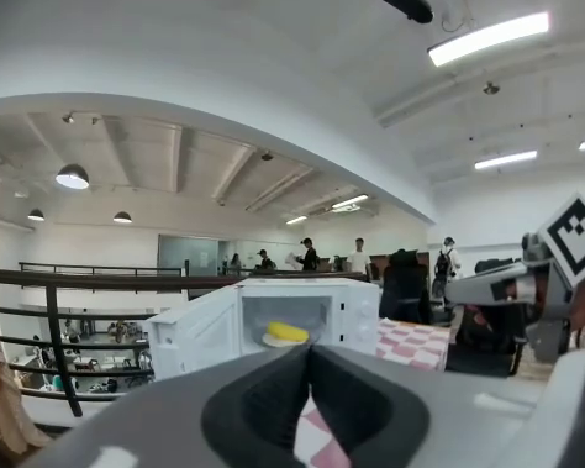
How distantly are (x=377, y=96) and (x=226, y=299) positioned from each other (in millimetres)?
3256

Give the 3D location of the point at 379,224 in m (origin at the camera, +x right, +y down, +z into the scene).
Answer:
(2.486, -0.315, 5.020)

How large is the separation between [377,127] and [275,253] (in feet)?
14.060

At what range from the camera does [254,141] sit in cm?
154.9

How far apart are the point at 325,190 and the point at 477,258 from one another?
431.2 cm

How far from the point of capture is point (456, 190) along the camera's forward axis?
3811 mm

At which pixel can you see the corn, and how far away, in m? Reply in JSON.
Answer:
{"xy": [288, 334], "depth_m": 0.526}

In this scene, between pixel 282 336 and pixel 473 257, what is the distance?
16.640 feet

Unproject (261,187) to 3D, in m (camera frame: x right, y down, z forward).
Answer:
(-0.885, -1.326, 5.181)

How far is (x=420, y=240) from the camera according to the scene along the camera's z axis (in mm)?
4239

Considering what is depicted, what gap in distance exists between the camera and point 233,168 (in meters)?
4.196

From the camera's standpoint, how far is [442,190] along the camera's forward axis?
407.2 cm

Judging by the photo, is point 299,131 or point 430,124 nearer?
point 299,131

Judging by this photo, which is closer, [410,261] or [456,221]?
[410,261]

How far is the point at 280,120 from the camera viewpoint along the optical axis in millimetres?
1586

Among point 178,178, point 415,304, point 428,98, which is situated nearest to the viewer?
point 415,304

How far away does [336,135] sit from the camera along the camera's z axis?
6.686ft

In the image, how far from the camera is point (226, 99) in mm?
1300
